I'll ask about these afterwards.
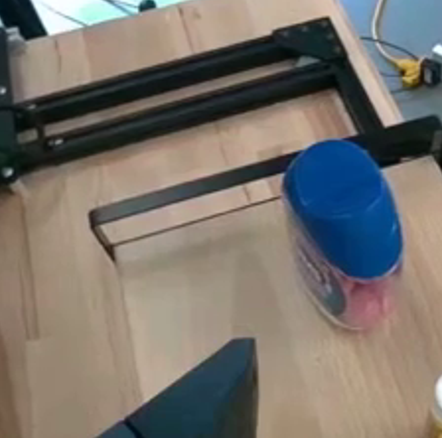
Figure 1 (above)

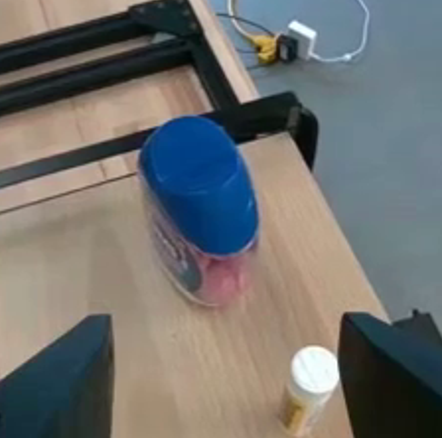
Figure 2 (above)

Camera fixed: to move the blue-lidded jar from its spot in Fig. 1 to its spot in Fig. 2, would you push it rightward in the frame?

No

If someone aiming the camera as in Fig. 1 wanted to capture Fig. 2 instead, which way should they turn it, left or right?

Right

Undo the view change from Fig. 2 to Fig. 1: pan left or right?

Right

